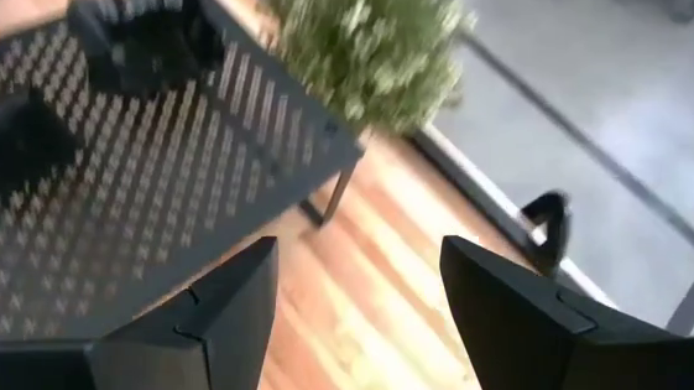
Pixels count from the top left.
Give the along-axis distance from the fingertip plane to the potted plant at pixel (374, 26).
A. 455 millimeters B. 236 millimeters
Answer: B
Tell me the horizontal and vertical moves to align the end effector with the potted plant at pixel (374, 26).
A. right by 25 millimeters and up by 60 millimeters B. right by 25 millimeters and down by 60 millimeters C. left by 25 millimeters and down by 60 millimeters D. left by 25 millimeters and up by 60 millimeters
Answer: A
